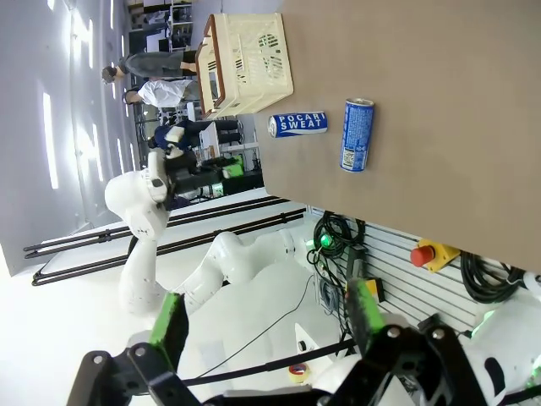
Query: Given the surface at x=335, y=121 and the surface at x=179, y=225, return the one farther from the camera.
Result: surface at x=179, y=225
Query: Please tell me the depth of the surface at x=306, y=71 as seen from the camera. Use inches. Just the number.
Result: 28.1
Query: As seen in the photo, which lies farther from the camera: the surface at x=288, y=340 or the surface at x=363, y=299?
Result: surface at x=288, y=340
Query: What's the spatial distance between the surface at x=288, y=340 and the surface at x=179, y=225 (inches)? Just the number.
Result: 47.0
